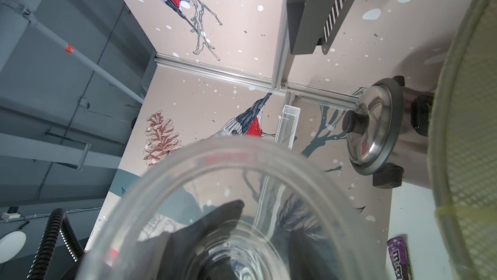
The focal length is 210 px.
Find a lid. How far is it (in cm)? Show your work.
Position in the image: (372, 123)
Edge pixels: (343, 118), (399, 131)
Size in pixels = √((399 − 343)² + (131 − 118)²) = 57 px
True size ≈ 11.2 cm
Depth = focal length × true size ÷ size in pixels = 210 × 11.2 ÷ 57 = 41.3 cm
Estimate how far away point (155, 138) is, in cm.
84.0
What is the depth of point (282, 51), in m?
0.575
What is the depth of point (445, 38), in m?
0.437
